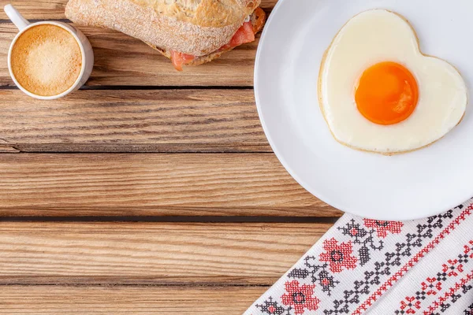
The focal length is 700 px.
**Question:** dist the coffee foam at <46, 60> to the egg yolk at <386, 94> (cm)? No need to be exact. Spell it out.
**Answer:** Twenty-five centimetres.

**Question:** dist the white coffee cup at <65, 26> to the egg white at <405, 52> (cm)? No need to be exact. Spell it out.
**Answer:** Twenty-five centimetres.

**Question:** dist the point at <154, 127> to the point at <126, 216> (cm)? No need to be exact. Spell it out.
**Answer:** Seven centimetres.

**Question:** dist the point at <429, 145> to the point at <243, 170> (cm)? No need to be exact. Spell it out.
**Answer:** Fourteen centimetres.

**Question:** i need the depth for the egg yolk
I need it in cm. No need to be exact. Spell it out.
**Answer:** Fifty centimetres.

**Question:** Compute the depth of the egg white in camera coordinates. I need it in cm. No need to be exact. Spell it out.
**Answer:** Fifty-one centimetres.

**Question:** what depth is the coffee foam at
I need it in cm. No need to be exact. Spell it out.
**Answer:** Fifty-one centimetres.

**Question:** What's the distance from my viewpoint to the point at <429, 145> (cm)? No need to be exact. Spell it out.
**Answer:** Fifty-two centimetres.

